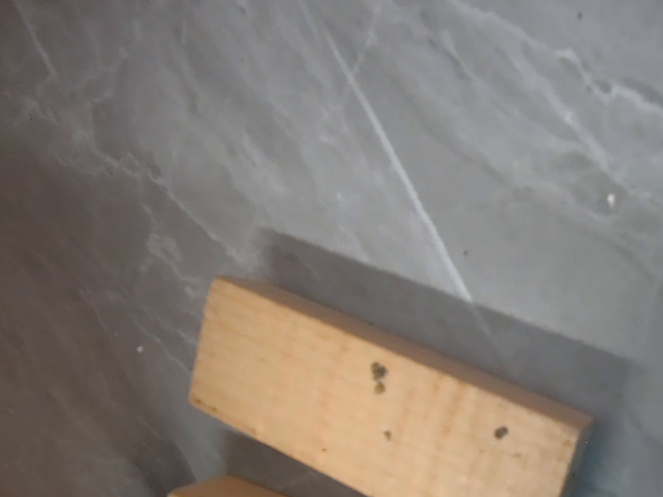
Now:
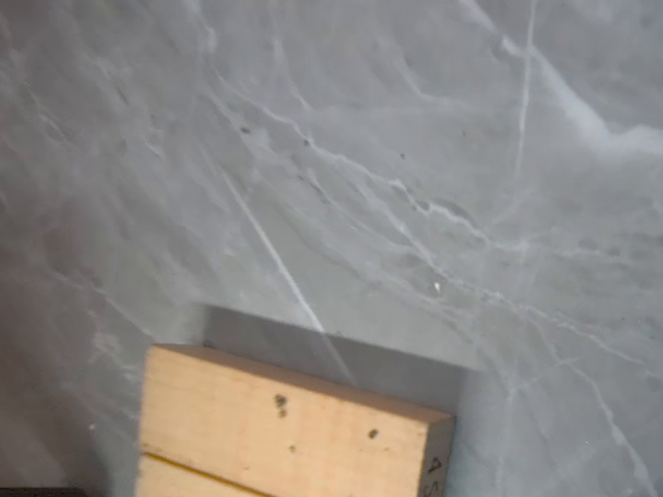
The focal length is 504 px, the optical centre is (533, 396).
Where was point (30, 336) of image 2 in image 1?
[71, 232]
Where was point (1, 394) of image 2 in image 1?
[33, 301]
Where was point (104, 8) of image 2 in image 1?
out of view
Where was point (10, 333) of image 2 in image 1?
[47, 227]
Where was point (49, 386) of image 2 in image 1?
[91, 295]
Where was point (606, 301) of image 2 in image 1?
out of view
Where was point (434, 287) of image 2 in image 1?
[606, 201]
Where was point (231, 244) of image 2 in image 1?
[331, 129]
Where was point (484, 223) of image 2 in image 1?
out of view
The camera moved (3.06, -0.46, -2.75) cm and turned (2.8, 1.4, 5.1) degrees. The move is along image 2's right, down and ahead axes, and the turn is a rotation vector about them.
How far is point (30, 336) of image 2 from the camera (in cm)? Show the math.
In image 1: (71, 232)
Lens distortion: small, but non-square pixels can throw off triangulation
Depth by eye ≈ 15.0 cm
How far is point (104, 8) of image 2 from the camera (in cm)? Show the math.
In image 1: out of view, so can't triangulate
Depth by eye ≈ 13.4 cm
